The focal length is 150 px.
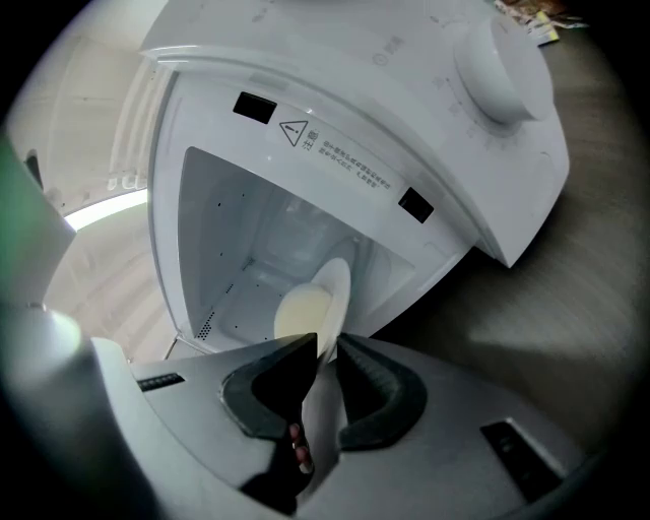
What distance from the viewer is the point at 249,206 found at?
10.29 inches

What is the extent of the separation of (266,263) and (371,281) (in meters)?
0.347

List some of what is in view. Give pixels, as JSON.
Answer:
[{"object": "plate", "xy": [332, 286]}]

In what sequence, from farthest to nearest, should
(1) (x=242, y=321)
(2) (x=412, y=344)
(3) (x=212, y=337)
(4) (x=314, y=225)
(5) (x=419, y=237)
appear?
(4) (x=314, y=225) > (1) (x=242, y=321) > (3) (x=212, y=337) > (2) (x=412, y=344) > (5) (x=419, y=237)

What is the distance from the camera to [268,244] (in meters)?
0.398

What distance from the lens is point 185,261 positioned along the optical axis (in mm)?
114

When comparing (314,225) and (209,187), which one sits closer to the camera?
(209,187)

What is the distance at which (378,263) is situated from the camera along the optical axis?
15.1cm

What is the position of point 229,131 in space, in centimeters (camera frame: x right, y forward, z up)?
(-5.1, 5.8, 6.6)

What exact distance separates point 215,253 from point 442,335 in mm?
303

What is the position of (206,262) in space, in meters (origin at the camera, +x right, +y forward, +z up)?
(-0.165, 0.178, -0.006)

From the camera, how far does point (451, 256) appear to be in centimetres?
10.0

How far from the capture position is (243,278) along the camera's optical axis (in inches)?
13.69

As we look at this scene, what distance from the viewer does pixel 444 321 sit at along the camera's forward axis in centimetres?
10.8

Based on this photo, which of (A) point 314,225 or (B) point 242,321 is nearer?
(B) point 242,321

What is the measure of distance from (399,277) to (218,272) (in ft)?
0.945

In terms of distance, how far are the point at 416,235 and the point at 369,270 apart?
0.078 metres

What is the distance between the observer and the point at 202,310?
0.647 ft
